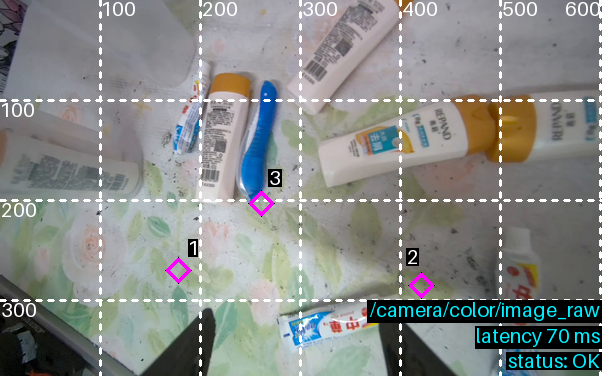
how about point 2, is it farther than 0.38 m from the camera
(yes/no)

No

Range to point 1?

Roughly 0.23 m

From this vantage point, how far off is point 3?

Roughly 0.21 m

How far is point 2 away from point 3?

Roughly 0.15 m

